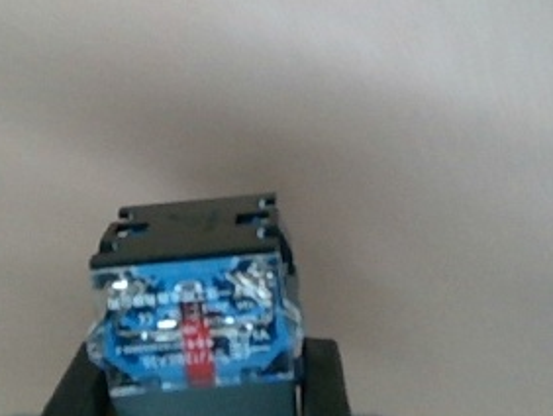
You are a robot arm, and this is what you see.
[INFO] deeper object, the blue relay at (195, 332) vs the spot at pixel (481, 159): The spot at pixel (481, 159).
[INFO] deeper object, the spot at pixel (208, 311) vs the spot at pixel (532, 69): The spot at pixel (532, 69).
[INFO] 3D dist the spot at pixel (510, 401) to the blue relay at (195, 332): 17.8 centimetres.
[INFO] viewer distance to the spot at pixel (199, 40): 26.3 centimetres.
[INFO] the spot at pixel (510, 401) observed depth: 28.1 centimetres.
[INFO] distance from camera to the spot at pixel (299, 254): 27.6 centimetres.
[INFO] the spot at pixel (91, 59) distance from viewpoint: 26.7 centimetres.
